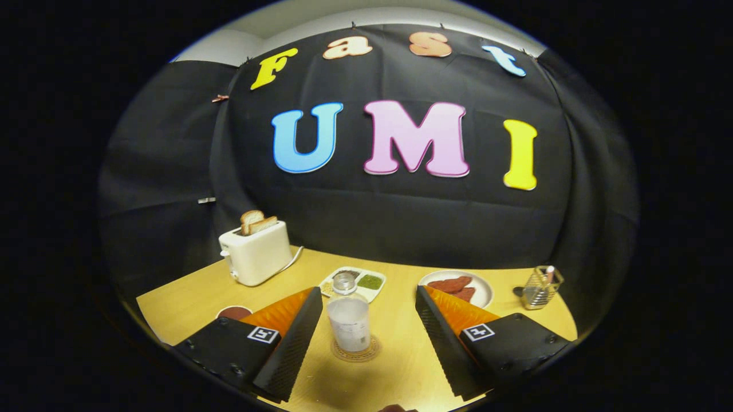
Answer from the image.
### Along the viewing direction, how far away is pixel (480,296) in metres?
About 0.376 m.

### how far past pixel (362,263) is pixel (261,200), depth-wise
Give it in metres.
Roughly 0.149 m farther from the camera.

### how far between pixel (261,200) and pixel (452,103)
Give it in metres.
Roughly 0.903 m in a straight line.

### Depth estimate for pixel (259,186), please. Give it in metres.
About 0.732 m.

